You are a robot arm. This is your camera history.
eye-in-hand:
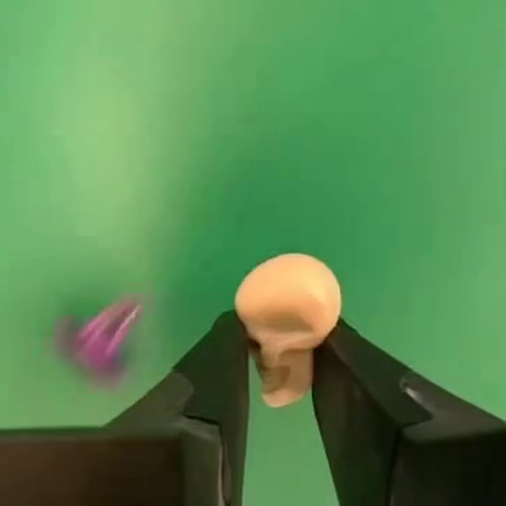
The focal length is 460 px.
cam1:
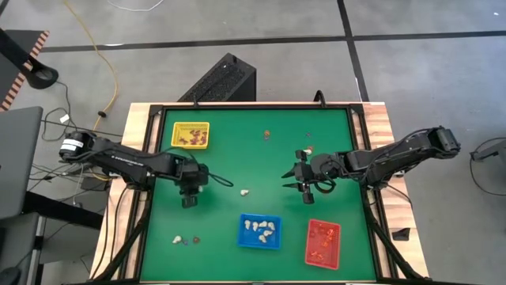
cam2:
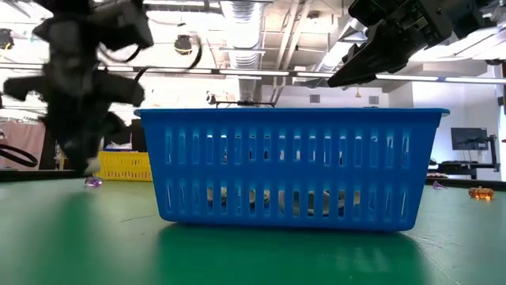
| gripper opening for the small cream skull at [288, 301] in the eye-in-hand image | 18 millimetres |
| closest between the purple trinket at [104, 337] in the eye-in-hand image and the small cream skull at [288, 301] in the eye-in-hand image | The small cream skull |
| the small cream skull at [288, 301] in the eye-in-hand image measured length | 27 millimetres |
